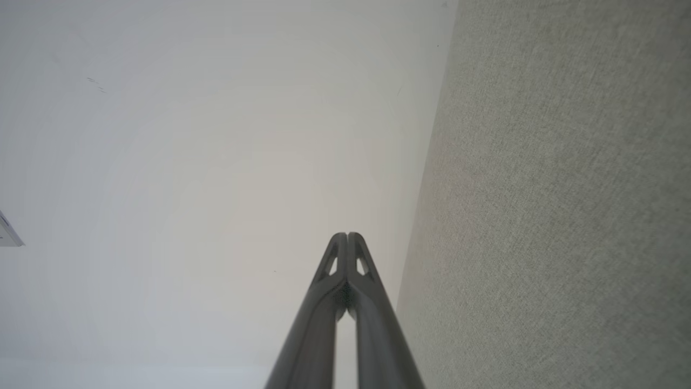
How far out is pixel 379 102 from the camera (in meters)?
0.54

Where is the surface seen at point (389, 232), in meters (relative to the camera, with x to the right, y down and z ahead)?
(0.118, 0.104, 0.708)

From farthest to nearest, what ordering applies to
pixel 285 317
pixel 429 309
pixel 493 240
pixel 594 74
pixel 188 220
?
pixel 285 317 > pixel 188 220 > pixel 429 309 > pixel 493 240 > pixel 594 74

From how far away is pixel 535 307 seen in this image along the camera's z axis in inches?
6.53

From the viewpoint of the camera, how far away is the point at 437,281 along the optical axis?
1.055 ft

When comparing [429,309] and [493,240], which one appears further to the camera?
[429,309]

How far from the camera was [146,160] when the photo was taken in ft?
1.81

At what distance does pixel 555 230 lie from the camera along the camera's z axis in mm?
151

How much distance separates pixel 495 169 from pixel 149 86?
0.58 meters

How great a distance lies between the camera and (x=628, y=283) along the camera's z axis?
4.46 inches

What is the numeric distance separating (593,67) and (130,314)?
1075 mm

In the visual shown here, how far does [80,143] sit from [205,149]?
248mm

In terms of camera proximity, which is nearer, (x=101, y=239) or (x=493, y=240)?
(x=493, y=240)

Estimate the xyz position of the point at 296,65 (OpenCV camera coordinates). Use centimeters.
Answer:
(-9.0, -23.9, 49.8)

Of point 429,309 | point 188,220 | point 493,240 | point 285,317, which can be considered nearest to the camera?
point 493,240

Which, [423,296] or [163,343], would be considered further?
[163,343]

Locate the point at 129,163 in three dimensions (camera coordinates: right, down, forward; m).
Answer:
(-0.454, -0.063, 0.552)

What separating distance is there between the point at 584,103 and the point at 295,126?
48.4cm

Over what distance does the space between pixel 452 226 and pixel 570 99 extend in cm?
16.4

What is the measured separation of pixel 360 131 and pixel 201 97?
1.038 ft

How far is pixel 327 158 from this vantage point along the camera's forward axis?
591 millimetres

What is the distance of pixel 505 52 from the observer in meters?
0.20

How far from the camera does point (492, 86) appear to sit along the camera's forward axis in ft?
0.70
